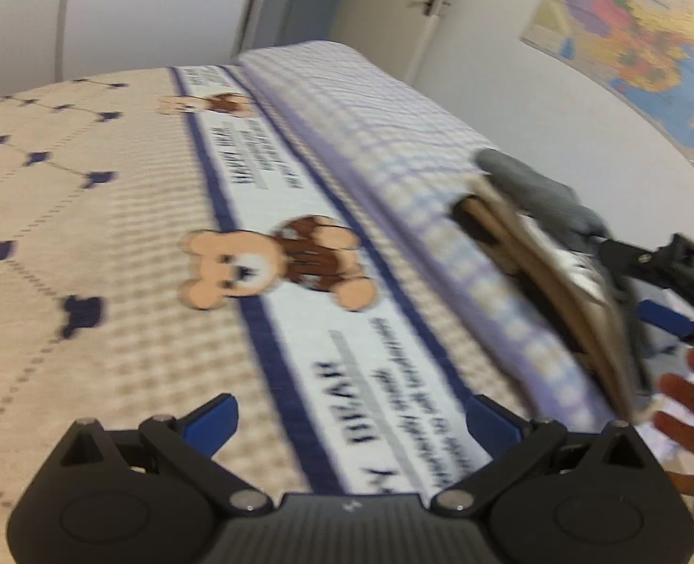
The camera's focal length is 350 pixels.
<question>Could you estimate how far the spot at pixel (582, 252) is from the camera?</question>
<answer>From the viewpoint of this photo, the spot at pixel (582, 252) is 32.7 centimeters away.</answer>
<question>How far from the camera would you say the spot at pixel (549, 39) is?</question>
<answer>The picture puts the spot at pixel (549, 39) at a depth of 107.8 centimeters.</answer>
<question>Where along the depth axis is the spot at pixel (370, 299), counting from the camera?</question>
<answer>In camera coordinates, the spot at pixel (370, 299) has a depth of 41.7 centimeters.</answer>
<question>how far away is the spot at pixel (92, 93) from the camera in this shot</question>
<answer>The spot at pixel (92, 93) appears at a camera distance of 69.6 centimeters.</answer>
